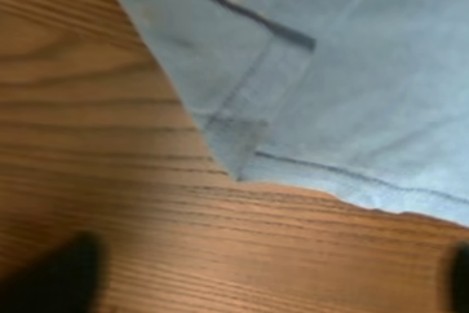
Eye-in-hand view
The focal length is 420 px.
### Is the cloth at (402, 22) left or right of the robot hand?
Right.

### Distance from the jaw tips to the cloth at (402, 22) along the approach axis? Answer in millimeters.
About 76 mm.

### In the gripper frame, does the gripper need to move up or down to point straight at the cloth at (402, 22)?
Up.

